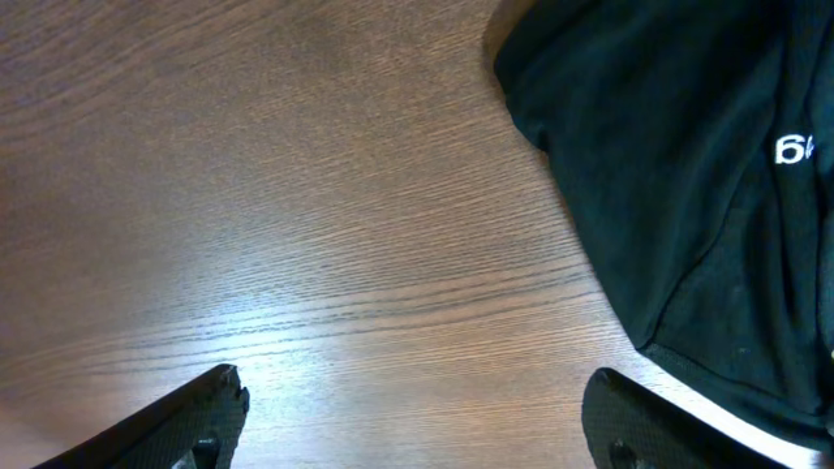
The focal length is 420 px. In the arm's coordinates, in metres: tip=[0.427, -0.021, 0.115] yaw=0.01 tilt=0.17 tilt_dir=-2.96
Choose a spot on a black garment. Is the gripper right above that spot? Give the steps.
Black garment: at (670, 93)
Spot straight below the gripper: (457, 195)
Gap right in the image ≈ 0.079 m
Gap up in the image ≈ 0.051 m
Image right, in the arm's axes = (cos(yaw), sin(yaw)) = (cos(0.01), sin(0.01)) = (1.000, 0.010)
Image up, in the arm's axes = (-sin(yaw), cos(yaw)) = (-0.010, 1.000)
Move = gap right * image right + gap up * image up = 0.079 * (1.000, 0.010) + 0.051 * (-0.010, 1.000) = (0.078, 0.052) m
New position = tip + move = (0.427, -0.021) + (0.078, 0.052) = (0.505, 0.031) m
Distance to move = sqrt(0.078^2 + 0.052^2) = 0.094 m
Lined up (within 0.02 m)? 0.094 >= 0.02, so no
